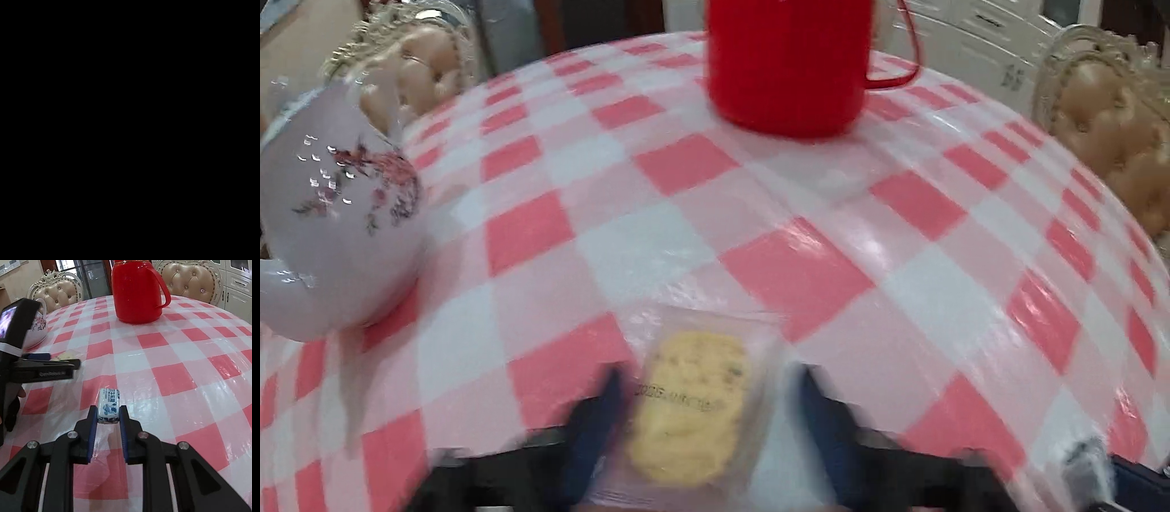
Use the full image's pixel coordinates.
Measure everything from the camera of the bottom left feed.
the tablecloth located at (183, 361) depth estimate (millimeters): 198
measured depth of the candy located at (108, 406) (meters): 0.120
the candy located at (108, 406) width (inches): 0.8
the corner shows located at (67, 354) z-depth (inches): 11.3
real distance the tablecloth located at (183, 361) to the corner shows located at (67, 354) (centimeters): 23.3
